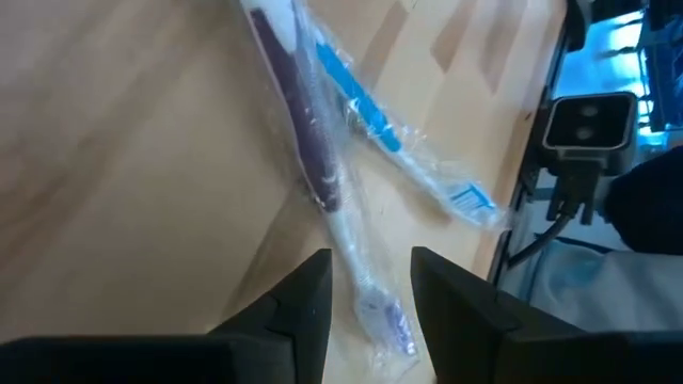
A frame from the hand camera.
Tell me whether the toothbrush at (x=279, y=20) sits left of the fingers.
yep

